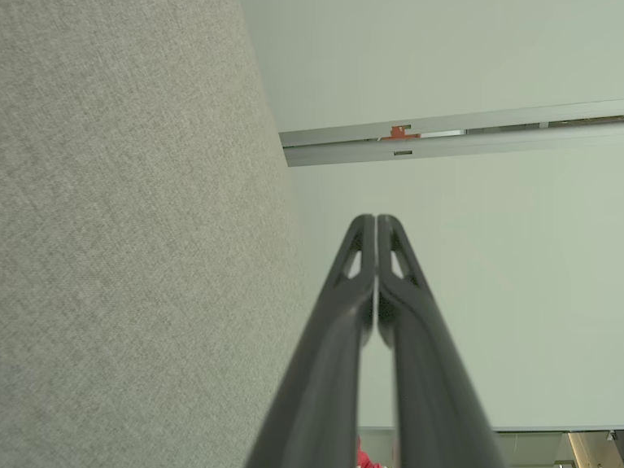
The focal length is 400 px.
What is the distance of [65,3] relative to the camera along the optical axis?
174 millimetres

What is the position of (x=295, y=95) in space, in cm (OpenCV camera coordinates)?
(-2.8, -25.3, 71.2)

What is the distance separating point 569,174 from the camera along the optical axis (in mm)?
693

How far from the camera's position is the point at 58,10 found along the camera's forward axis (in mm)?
170

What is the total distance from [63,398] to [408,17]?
64.0 cm

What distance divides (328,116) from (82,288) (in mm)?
607

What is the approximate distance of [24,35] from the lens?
157 millimetres

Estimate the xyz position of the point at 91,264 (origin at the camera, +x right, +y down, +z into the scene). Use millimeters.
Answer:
(-96, 13, 186)

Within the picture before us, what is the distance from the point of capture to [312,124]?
0.740 metres

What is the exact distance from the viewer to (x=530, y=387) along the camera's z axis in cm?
107.0

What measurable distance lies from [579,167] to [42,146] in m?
0.804

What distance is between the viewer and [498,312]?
931 millimetres

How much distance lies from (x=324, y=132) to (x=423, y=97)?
195 mm

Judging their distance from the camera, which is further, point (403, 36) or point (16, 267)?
point (403, 36)

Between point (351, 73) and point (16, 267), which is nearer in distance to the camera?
point (16, 267)

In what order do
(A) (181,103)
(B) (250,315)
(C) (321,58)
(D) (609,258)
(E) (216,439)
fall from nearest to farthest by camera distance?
(A) (181,103), (E) (216,439), (B) (250,315), (C) (321,58), (D) (609,258)

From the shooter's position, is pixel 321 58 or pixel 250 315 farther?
pixel 321 58

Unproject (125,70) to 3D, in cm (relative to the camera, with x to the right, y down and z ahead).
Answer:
(-9.4, -8.3, 20.6)

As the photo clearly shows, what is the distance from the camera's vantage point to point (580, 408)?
1.081m

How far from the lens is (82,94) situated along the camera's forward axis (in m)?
0.182

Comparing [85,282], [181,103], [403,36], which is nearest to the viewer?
[85,282]

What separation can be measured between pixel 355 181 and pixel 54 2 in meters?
0.656

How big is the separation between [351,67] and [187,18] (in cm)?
45.1
